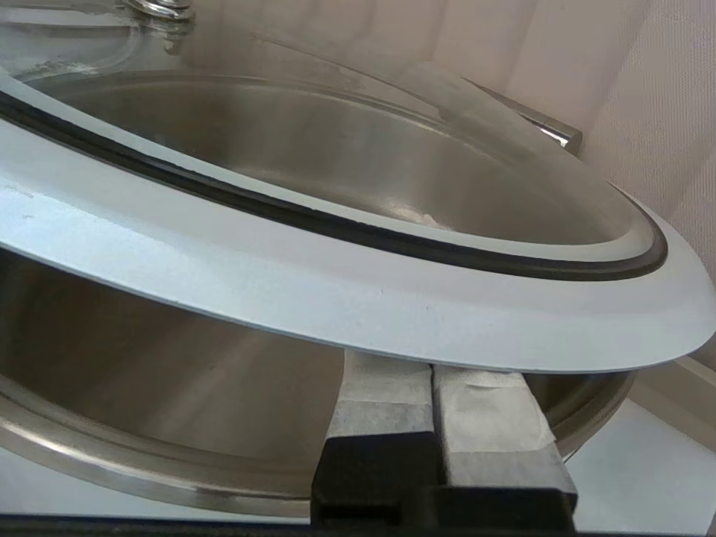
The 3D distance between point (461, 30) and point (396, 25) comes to 6.8 centimetres.
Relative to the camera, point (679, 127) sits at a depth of 29.9 centimetres.
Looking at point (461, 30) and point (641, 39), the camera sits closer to point (641, 39).
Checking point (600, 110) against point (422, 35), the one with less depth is point (600, 110).
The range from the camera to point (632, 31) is 30.1 centimetres.
